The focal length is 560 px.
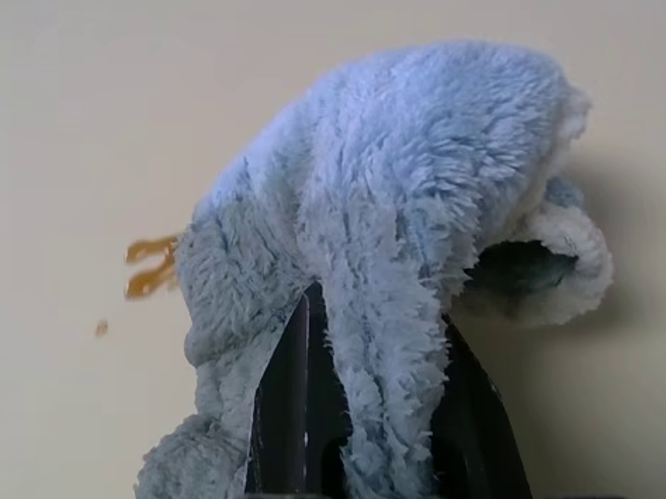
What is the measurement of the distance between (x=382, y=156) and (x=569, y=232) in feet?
0.122

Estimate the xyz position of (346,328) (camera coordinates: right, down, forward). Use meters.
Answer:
(0.002, 0.012, 0.084)

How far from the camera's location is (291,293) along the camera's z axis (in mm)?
111

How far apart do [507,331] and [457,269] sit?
0.149 feet

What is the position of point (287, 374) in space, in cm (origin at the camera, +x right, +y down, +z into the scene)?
(-0.7, 2.0, 8.6)

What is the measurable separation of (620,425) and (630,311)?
0.081 feet

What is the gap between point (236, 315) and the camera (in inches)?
4.54

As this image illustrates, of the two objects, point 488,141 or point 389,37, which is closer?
point 488,141

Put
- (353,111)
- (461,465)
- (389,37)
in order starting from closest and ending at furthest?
1. (461,465)
2. (353,111)
3. (389,37)

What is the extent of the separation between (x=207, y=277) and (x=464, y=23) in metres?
0.138

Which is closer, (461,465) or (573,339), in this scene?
(461,465)

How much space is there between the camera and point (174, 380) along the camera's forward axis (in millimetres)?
166

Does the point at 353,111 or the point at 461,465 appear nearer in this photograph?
the point at 461,465

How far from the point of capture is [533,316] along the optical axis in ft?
0.399

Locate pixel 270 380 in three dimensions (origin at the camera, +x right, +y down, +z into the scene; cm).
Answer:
(-1.0, 2.1, 8.7)

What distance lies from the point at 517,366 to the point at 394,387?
5.9 centimetres

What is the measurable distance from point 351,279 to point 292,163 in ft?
0.100

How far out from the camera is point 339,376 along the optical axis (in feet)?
0.269

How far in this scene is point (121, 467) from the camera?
0.154 meters

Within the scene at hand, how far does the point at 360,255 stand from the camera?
0.293 feet

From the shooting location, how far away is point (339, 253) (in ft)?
0.300

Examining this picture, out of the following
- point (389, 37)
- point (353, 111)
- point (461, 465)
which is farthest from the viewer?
point (389, 37)

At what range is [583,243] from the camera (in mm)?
101
